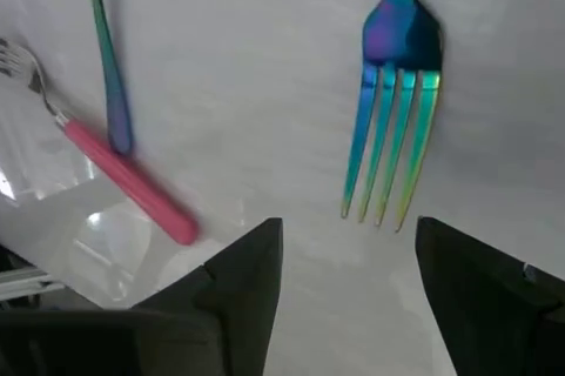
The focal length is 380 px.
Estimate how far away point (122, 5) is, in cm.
17.0
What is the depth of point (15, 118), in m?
0.28
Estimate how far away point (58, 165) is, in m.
0.27
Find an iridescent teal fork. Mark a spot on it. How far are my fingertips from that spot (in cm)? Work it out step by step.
Where the fingertips would meet: at (348, 231), depth ≈ 10.9 cm
Iridescent teal fork: at (402, 46), depth ≈ 11.1 cm
Forward = object depth - fingertip depth = 11.1 - 10.9 = 0.2 cm
Right of the fingertips ≈ 1.6 cm
Down from the fingertips ≈ -5.4 cm
Straight-line distance = √(forward² + right² + down²) = √(0.2² + 1.6² + (-5.4)²) = 5.6 cm
